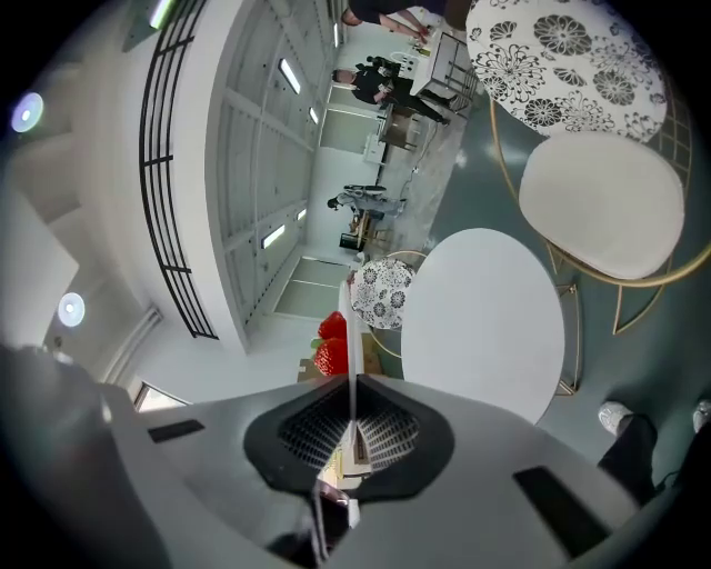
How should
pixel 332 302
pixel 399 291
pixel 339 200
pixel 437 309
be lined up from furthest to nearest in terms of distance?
pixel 332 302
pixel 339 200
pixel 399 291
pixel 437 309

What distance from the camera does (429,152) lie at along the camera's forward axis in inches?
84.62

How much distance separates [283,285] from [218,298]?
2.35 metres

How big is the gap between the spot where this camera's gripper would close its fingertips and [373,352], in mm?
2646

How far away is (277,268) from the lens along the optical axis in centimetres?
444.1

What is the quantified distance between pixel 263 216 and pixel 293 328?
2419mm

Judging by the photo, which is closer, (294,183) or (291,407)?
(291,407)

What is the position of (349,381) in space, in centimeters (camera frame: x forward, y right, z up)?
(9.8, -0.4, -5.8)

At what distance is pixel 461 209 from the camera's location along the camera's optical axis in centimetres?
115.3

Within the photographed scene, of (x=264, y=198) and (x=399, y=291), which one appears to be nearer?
(x=399, y=291)

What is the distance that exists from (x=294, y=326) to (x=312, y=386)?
11.622ft

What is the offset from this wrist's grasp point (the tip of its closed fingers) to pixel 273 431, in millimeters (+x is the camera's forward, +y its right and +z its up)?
(-61, -22, 2)

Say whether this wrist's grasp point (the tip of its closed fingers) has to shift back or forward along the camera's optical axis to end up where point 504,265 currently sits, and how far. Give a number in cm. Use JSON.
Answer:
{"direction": "forward", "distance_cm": 11.6}

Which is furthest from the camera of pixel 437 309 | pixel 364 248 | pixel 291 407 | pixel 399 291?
pixel 364 248

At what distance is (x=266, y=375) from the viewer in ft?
7.83

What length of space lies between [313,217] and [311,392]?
227.45 inches

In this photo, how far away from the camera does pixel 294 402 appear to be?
0.213ft

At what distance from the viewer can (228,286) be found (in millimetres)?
1910

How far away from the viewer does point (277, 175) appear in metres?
3.09

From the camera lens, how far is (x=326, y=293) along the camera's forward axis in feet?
14.52

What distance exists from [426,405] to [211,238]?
2176mm

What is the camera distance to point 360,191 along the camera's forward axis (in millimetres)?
2758

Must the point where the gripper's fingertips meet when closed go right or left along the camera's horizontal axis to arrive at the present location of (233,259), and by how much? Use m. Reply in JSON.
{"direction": "left", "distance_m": 1.921}

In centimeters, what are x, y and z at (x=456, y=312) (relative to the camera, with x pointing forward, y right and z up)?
(33.9, 22.2, -5.2)

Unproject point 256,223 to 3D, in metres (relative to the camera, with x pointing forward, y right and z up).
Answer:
(2.426, -1.639, 1.074)

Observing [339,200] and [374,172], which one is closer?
[339,200]

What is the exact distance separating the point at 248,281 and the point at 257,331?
99.0cm
